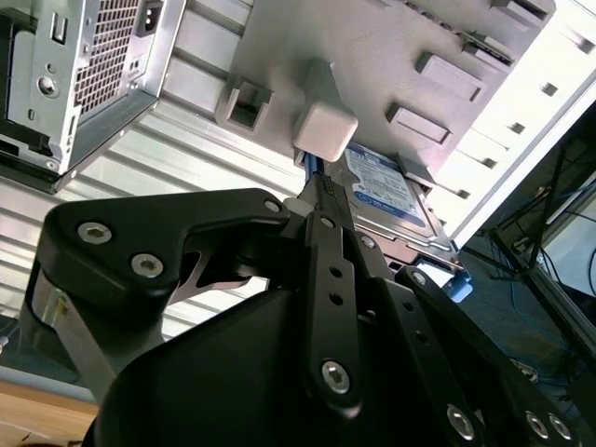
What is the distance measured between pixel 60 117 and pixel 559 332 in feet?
6.775

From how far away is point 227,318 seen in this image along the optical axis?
0.253 feet

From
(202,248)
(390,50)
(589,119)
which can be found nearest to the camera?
(202,248)

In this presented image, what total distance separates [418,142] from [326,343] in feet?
1.007

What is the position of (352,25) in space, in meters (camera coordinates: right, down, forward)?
(0.044, -0.156, 0.294)

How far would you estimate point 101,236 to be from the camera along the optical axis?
7.7cm

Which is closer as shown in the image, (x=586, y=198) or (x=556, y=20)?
(x=556, y=20)

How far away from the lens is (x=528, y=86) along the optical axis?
323 millimetres

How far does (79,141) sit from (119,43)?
0.231ft

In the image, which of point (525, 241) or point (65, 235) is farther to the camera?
point (525, 241)

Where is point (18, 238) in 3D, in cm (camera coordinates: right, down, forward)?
(-31.7, 2.1, 41.5)

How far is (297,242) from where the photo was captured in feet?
0.378

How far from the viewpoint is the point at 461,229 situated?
1.340 feet

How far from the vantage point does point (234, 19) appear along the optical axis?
29.7 cm

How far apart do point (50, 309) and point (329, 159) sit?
0.516 ft

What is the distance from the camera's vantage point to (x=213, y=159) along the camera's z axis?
364 millimetres

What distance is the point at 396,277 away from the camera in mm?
122

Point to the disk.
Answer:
(383, 186)
